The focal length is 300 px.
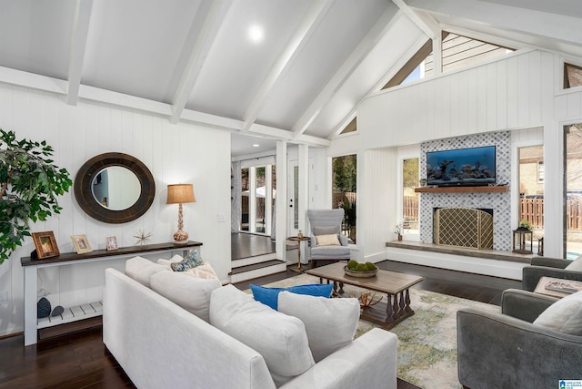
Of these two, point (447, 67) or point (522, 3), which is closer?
point (522, 3)

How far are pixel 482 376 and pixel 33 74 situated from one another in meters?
4.74

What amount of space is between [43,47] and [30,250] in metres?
2.07

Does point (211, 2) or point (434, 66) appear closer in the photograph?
point (211, 2)

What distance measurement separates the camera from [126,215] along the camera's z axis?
3.74 meters

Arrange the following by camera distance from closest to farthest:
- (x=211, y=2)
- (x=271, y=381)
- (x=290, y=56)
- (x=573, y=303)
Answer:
(x=271, y=381)
(x=573, y=303)
(x=211, y=2)
(x=290, y=56)

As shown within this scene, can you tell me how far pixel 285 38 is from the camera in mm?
3891

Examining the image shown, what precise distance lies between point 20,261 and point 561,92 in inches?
267

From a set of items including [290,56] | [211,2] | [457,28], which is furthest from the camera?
[457,28]

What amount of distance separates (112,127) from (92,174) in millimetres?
643

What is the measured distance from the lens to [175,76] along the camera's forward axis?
3.71 metres

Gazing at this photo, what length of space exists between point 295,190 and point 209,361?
554cm

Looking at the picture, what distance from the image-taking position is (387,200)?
6516 millimetres

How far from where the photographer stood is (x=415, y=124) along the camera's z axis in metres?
5.47

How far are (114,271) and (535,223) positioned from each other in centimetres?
604

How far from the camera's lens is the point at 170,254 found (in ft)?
13.6

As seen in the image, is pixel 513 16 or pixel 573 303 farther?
pixel 513 16

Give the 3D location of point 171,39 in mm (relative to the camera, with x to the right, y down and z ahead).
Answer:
(-1337, -1728, 3311)

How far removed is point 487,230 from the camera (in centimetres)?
529

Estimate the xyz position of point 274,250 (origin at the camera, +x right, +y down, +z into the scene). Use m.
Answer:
(-0.35, 1.15, 6.15)

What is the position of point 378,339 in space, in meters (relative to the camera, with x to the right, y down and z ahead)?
(0.47, 0.78, 1.59)

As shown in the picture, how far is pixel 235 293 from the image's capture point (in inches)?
64.1

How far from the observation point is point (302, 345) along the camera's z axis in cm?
128
